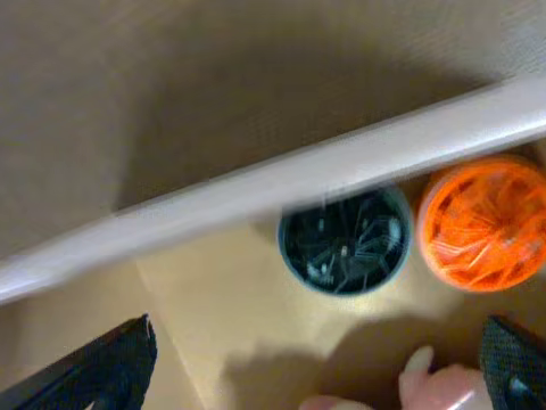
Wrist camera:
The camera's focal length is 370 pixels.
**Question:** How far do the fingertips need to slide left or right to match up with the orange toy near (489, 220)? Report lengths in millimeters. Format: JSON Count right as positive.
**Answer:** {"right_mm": 63}

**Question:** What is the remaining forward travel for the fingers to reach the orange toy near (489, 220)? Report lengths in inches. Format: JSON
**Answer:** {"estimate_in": 1.9}

